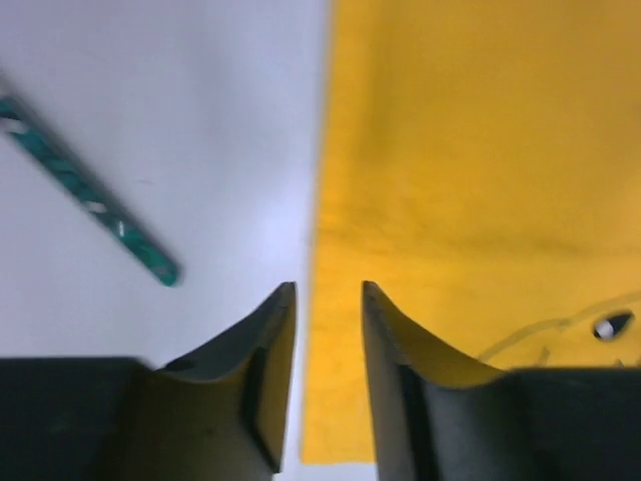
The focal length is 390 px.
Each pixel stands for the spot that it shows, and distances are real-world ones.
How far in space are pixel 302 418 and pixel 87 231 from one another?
7.47 inches

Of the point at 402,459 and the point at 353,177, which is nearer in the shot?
the point at 402,459

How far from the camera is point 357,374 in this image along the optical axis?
267 millimetres

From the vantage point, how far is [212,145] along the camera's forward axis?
19.2 cm

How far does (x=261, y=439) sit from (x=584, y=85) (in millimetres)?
217

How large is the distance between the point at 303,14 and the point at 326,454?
0.299 meters

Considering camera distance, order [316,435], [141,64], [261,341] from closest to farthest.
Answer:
[261,341]
[141,64]
[316,435]

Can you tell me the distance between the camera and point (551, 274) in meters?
0.241

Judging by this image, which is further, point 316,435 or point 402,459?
point 316,435

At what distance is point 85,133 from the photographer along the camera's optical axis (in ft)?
0.606

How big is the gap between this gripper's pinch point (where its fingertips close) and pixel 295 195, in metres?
0.074

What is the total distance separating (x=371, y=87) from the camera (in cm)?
18.5

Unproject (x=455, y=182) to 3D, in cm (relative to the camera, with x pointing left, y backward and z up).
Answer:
(-7.0, -21.0, 3.1)

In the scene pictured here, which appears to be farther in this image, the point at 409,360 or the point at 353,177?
the point at 353,177

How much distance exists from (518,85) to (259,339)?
0.582 feet

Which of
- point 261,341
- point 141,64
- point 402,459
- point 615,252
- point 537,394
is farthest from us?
point 615,252

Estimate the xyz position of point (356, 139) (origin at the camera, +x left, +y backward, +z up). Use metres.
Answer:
(-0.015, -0.196, 0.051)

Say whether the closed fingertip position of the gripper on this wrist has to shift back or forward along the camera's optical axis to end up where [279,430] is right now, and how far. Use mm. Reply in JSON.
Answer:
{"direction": "back", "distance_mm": 54}

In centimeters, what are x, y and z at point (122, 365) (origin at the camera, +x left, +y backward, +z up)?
(1.8, -3.4, -1.1)

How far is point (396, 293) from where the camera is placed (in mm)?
238

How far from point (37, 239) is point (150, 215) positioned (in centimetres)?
6.3

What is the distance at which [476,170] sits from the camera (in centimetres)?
20.7

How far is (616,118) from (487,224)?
8.3 cm

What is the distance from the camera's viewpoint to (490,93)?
19.0cm

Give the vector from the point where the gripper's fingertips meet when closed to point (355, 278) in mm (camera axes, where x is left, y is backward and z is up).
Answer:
(-16, -83, -3)

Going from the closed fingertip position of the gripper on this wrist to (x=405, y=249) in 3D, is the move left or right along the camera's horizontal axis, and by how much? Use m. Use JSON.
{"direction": "right", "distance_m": 0.045}

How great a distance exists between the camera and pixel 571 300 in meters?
0.252
